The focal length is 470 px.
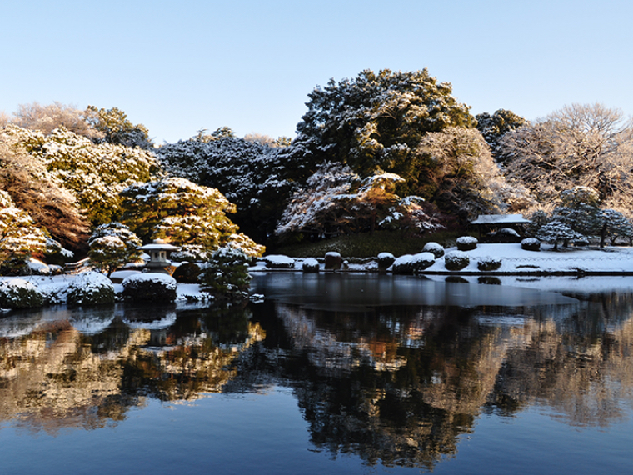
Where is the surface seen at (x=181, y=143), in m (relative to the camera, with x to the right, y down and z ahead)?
(-14.06, -9.72, 47.82)

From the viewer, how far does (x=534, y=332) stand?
31.3 ft

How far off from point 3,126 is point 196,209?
62.3 ft

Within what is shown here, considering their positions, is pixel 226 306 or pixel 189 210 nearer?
pixel 226 306

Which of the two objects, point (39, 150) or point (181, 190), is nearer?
point (181, 190)

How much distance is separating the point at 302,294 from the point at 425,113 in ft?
85.0

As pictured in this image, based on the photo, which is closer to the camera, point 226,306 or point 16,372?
point 16,372

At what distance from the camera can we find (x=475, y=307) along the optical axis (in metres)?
13.4

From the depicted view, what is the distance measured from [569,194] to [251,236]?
28.2 m

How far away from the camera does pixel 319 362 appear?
7025 mm

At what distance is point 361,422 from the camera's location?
4.62 m

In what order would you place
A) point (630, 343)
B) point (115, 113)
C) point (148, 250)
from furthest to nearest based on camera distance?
point (115, 113)
point (148, 250)
point (630, 343)

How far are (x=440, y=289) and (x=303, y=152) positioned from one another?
1038 inches

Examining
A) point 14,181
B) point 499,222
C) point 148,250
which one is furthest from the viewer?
point 499,222

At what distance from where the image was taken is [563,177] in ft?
120

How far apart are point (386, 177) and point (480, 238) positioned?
935 centimetres

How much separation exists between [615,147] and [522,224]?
8.20 m

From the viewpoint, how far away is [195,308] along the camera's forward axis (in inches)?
527

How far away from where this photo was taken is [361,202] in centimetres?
3593

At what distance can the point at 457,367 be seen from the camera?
22.1 ft

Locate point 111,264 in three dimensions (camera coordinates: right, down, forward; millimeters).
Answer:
(-8671, 1143, 19295)

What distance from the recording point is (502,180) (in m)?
37.8

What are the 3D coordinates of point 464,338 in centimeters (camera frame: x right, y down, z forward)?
(273, 187, 883)
